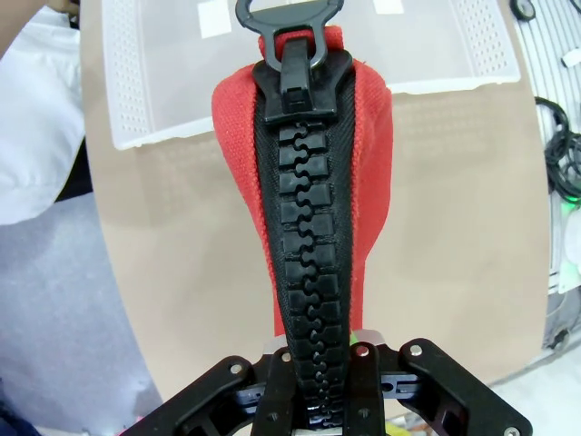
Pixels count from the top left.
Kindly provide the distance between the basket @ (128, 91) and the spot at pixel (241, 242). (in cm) My estimate is 21.0 cm.
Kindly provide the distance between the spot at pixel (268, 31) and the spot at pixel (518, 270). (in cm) My estimate is 45.5 cm.
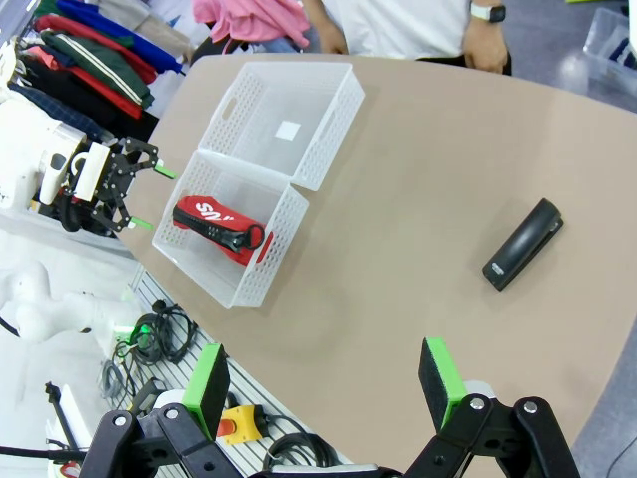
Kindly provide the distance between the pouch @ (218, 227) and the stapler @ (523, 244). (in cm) My estimate is 42.8 cm.
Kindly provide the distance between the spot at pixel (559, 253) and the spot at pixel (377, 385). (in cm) My estimate is 28.6 cm.
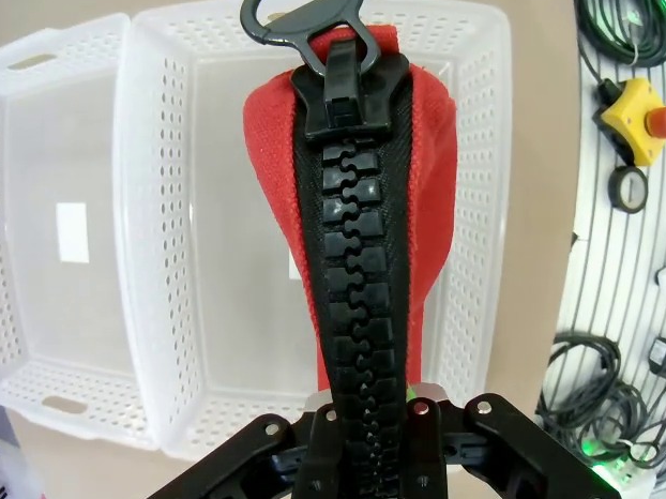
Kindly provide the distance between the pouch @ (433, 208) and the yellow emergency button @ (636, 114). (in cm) My estimate is 38.8 cm.
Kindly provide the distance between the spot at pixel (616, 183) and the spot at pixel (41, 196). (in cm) My estimate is 59.8 cm.
